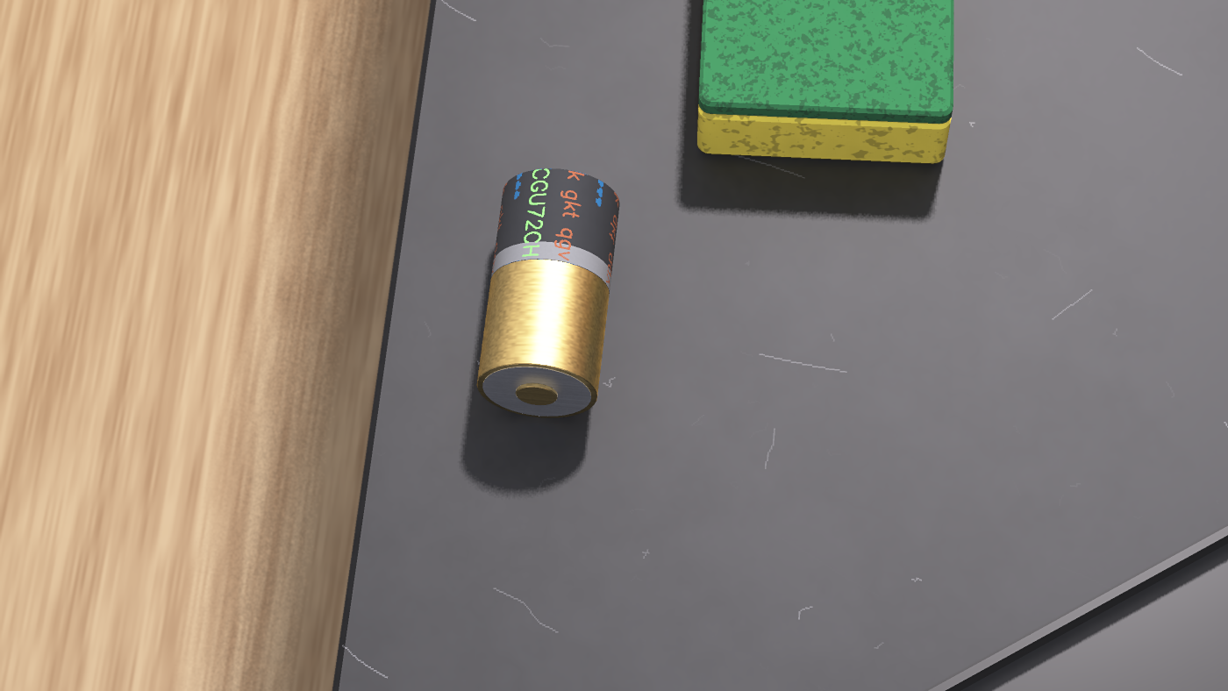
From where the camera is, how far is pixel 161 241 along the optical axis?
1616 mm

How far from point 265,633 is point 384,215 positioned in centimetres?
23.3

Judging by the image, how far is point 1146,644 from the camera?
33.34 inches

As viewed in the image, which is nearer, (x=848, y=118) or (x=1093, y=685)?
(x=1093, y=685)

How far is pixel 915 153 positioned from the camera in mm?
911

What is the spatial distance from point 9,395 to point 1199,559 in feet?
2.796

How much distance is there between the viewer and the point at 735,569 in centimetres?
86.0

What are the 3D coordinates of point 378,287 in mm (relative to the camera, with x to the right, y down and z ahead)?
(-118, -29, 1604)

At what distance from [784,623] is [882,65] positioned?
0.534 feet

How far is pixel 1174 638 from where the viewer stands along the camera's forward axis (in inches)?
33.37

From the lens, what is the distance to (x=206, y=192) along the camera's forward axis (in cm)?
162.9

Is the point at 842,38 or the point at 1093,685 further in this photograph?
the point at 842,38

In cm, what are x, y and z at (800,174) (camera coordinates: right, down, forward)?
(5.3, -4.9, 91.6)

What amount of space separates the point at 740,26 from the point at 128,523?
71.7cm

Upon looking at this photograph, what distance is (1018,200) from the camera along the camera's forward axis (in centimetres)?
91.2

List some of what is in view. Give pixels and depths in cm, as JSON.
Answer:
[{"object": "battery", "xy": [549, 294], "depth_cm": 86.2}]

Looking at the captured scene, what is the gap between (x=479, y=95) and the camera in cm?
92.9
